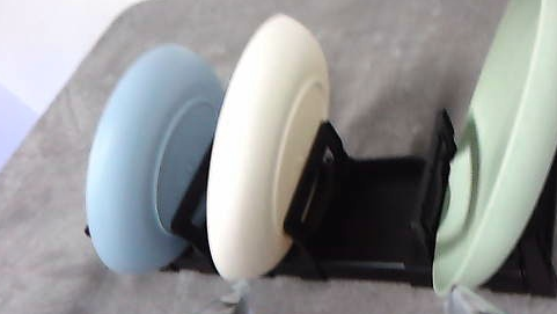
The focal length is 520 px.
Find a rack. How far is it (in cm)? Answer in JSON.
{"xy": [375, 206], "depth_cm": 45.0}
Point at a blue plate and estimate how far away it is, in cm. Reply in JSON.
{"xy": [149, 160], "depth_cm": 38.8}
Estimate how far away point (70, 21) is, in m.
1.09
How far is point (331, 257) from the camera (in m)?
0.43
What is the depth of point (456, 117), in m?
0.47
